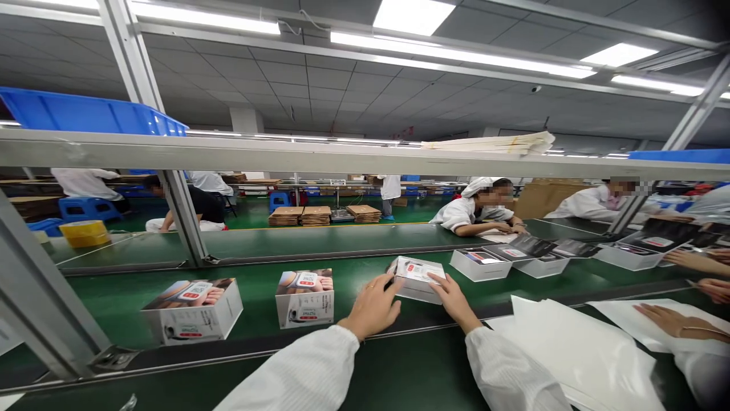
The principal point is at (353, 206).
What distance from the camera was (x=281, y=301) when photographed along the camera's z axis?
1.240 feet

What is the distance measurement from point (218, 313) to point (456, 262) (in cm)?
72.9

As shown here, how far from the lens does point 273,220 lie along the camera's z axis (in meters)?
2.952

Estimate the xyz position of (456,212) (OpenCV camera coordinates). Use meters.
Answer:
(0.621, 0.047, 1.078)

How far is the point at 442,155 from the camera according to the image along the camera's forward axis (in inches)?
13.22

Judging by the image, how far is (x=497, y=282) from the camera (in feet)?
2.102

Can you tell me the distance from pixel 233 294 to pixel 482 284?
0.777 m

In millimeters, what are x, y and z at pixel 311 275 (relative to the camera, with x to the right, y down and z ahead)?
(-101, 222, 432)

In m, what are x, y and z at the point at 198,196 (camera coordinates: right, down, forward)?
(-1.501, -0.132, 1.742)

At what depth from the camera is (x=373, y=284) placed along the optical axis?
401 mm

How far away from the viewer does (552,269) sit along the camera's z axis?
653 millimetres

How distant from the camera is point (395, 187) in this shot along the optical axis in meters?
3.236

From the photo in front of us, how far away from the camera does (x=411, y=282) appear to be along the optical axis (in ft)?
1.678

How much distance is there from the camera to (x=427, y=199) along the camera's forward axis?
757.6cm
